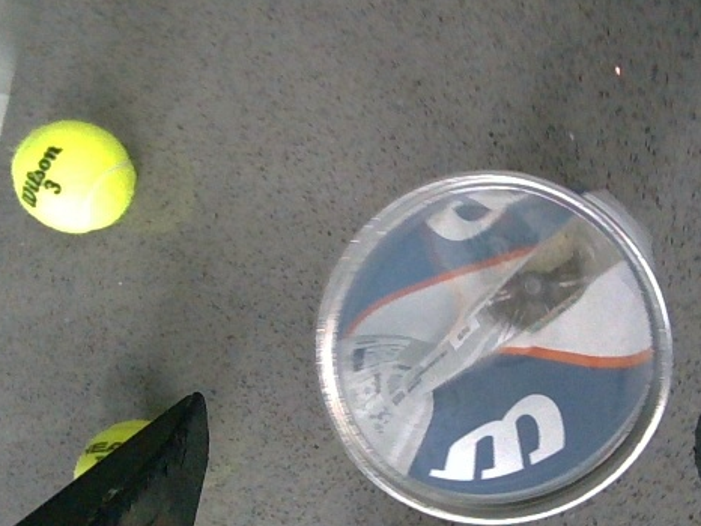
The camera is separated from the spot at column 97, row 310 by 42.7 centimeters.
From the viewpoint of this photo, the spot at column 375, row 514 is 35.1 centimeters away.
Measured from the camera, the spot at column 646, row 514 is 29.6 centimeters away.
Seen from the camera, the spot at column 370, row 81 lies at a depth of 35.3 centimeters.
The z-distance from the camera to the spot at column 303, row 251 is 37.0 centimeters.
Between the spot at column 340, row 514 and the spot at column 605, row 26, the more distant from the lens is the spot at column 340, row 514.
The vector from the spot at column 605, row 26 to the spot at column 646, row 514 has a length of 25.5 centimeters.
